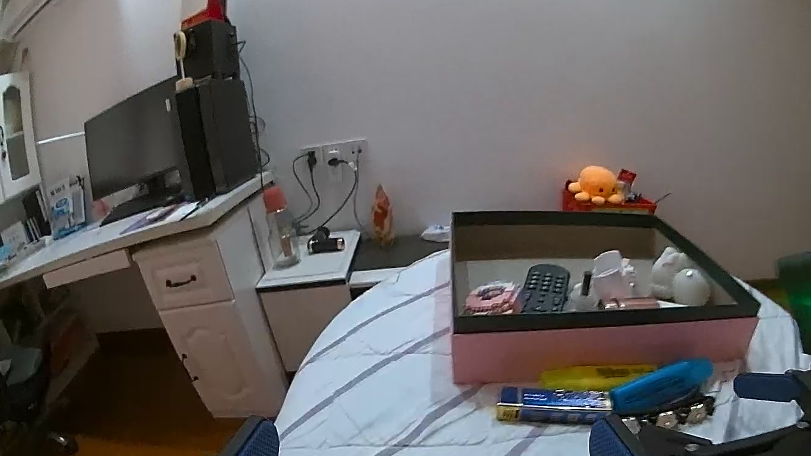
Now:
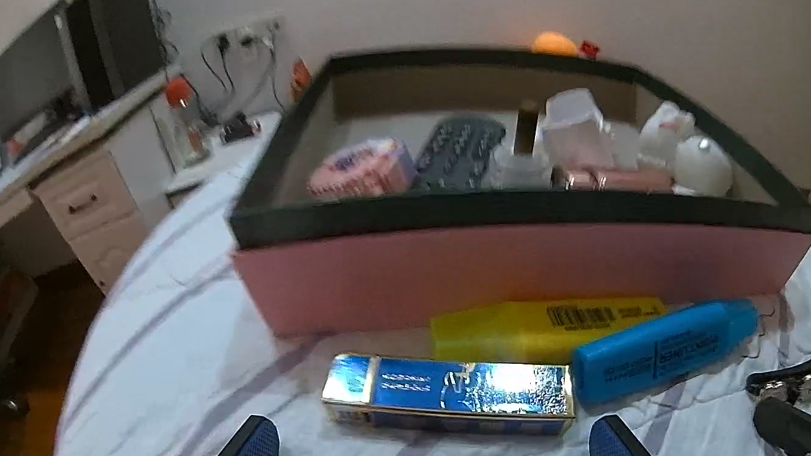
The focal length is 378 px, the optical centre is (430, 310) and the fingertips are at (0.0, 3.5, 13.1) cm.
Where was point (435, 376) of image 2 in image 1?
[548, 394]
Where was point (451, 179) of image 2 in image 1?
[543, 305]
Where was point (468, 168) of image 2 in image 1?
[551, 299]
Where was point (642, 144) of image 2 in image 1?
[652, 277]
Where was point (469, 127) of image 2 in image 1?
[550, 272]
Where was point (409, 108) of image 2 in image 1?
[504, 254]
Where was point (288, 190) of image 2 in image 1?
[460, 308]
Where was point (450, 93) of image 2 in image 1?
[530, 244]
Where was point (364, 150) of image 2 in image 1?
[496, 287]
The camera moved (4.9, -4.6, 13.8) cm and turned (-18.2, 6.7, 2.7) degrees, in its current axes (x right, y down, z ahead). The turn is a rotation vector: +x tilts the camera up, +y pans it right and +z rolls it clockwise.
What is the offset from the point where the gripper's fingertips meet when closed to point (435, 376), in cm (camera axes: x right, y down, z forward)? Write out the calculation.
Match in image 1: (548, 394)
Lens distortion: small
With the camera's turn undone = (548, 394) rotated by (18.2, -6.7, -2.7) degrees = (500, 267)
Disparity in y = 267 - 376 = -109 px
Pixels from centre = 267 - 310 = -43 px
Depth = (focal length · move down - pixels from centre · move ahead) / disparity = (378 · (-4.6) - (-43) · 13.8) / (-109) = (-1738.8 - (-593.4)) / (-109) = -1145.4 / (-109) = 10.5 cm
Right of the camera = (x - centre x) · depth / focal length = (435 - 430) · 10.5 / 378 = 0.1 cm
Down from the camera = (y - centre y) · depth / focal length = (376 - 310) · 10.5 / 378 = 1.8 cm
Offset = (right, down, depth) - fingertips = (0.1, 1.8, 10.5) - (0.0, 3.5, 13.1) = (0.1, -1.7, -2.6) cm
Between the fingers? no
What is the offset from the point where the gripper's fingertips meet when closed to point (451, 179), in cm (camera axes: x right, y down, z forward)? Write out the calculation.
Match in image 1: (543, 305)
Lens distortion: too large to triangulate
Depth ≈ 17.7 cm
Right of the camera ≈ 1.0 cm
Down from the camera ≈ -6.4 cm
Offset = (right, down, depth) - fingertips = (1.0, -6.4, 17.7) - (0.0, 3.5, 13.1) = (1.0, -9.9, 4.6) cm
Between the fingers? no
